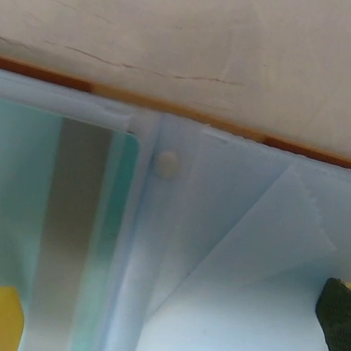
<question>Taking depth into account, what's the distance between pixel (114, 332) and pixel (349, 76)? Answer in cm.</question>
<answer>9.0 cm</answer>
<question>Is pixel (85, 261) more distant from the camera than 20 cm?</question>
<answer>no</answer>
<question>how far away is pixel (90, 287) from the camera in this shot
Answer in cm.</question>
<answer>9.7 cm</answer>
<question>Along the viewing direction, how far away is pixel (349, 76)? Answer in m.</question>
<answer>0.087 m</answer>
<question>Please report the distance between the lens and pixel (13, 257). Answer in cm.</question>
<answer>9.6 cm</answer>
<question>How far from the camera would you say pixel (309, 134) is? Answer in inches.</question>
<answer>3.6 in</answer>
